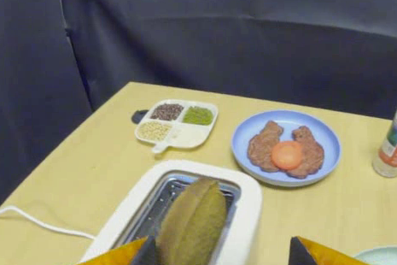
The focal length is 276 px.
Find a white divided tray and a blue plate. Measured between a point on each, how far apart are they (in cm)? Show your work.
White divided tray: at (187, 136), depth ≈ 51.9 cm
Blue plate: at (244, 139), depth ≈ 51.6 cm
Gap across the image ≈ 10.9 cm
Depth gap = 51.9 − 51.6 = 0.3 cm
Total distance = √(gap across the image² + depth gap²) = √(10.9² + 0.3²) = 10.9 cm
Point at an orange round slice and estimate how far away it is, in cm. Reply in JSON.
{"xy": [287, 154], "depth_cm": 46.0}
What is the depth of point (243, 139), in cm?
51.7
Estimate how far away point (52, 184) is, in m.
0.416
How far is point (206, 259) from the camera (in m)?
0.168
